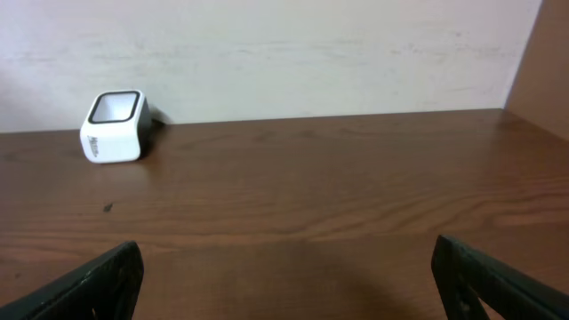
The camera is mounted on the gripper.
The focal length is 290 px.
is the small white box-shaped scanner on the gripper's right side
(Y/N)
N

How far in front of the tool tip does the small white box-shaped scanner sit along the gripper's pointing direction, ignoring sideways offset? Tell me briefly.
The small white box-shaped scanner: 35.7 cm.

